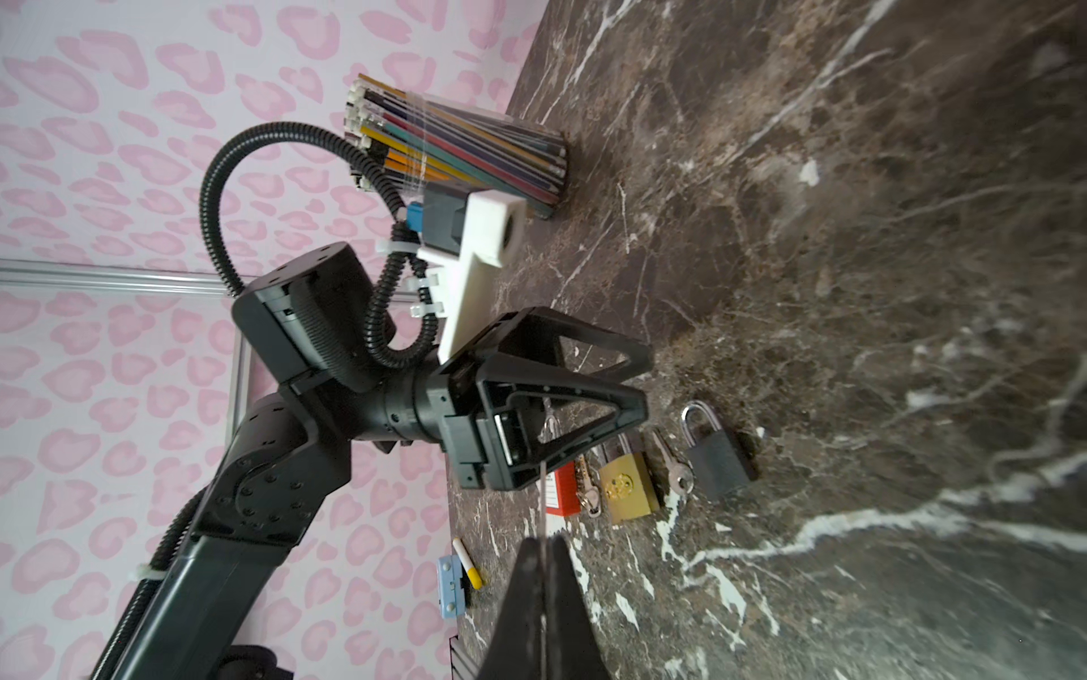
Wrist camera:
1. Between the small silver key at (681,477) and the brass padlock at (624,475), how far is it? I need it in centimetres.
~4.1 cm.
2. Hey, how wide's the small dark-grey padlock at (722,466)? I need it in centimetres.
~3.0 cm.
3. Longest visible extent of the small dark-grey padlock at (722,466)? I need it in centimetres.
~5.3 cm.
